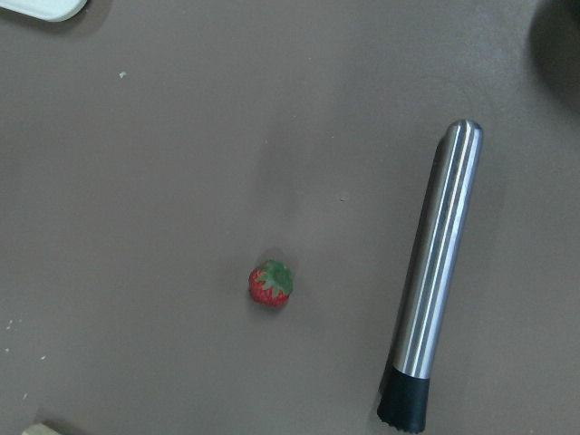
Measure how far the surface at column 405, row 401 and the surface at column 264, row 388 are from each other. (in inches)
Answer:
Straight line: 4.1 in.
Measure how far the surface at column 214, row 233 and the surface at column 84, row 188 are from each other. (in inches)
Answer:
Straight line: 4.8 in.
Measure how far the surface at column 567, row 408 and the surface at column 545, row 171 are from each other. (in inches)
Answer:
Straight line: 6.1 in.
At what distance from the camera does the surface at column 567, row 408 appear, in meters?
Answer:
Depth: 0.269 m.
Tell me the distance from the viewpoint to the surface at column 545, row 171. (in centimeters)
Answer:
It's 27.6 cm away.
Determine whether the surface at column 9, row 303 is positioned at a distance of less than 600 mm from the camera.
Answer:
yes
